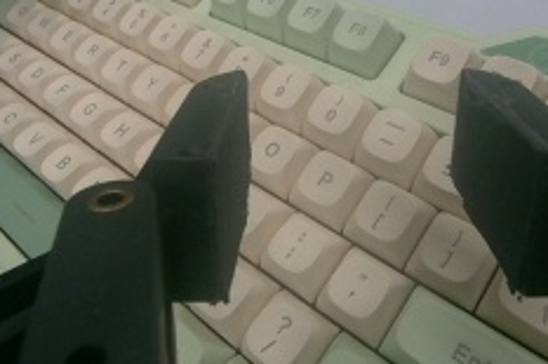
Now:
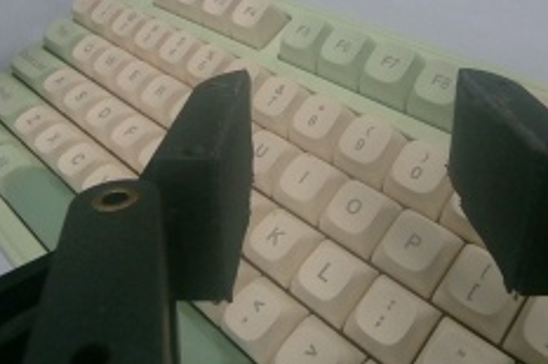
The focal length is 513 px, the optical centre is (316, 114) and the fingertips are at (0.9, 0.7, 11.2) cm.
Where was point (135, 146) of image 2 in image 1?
[66, 103]
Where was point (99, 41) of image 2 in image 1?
[34, 3]
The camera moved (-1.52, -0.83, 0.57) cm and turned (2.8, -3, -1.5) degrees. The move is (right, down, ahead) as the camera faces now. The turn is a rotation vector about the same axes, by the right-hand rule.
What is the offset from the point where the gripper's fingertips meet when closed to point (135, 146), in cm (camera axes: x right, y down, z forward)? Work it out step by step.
In image 1: (66, 103)
Lens distortion: small
Without the rotation = (66, 103) rotated by (-2.8, 3, 1.5) degrees = (99, 122)
Parallax in x = 99 - 135 = -36 px
Pixels from centre = 99 - 316 = -217 px
Depth = (focal length · move right - pixels from centre · move ahead) / parallax = (513 · (-1.52) - (-217) · 0.57) / (-36) = (-779.76 - (-123.69)) / (-36) = -656.07 / (-36) = 18.2 cm
Right of the camera = (x - centre x) · depth / focal length = (135 - 316) · 18.2 / 513 = -6.4 cm
Down from the camera = (y - centre y) · depth / focal length = (146 - 114) · 18.2 / 513 = 1.1 cm
Offset = (right, down, depth) - fingertips = (-6.4, 1.1, 18.2) - (0.9, 0.7, 11.2) = (-7.3, 0.4, 7.0) cm
Would the fingertips close on that exact spot? no
